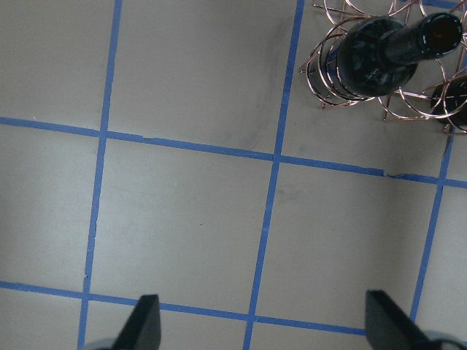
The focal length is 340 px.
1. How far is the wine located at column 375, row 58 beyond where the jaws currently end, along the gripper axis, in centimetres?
For the fingertips to be even with the wine located at column 375, row 58, the arm must advance 14.1cm.
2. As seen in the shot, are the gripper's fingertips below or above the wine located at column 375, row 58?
In the shot, the gripper's fingertips are below the wine located at column 375, row 58.
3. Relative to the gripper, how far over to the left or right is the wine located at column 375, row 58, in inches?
With respect to the gripper tips, the lateral displacement of the wine located at column 375, row 58 is 4.2in to the right.
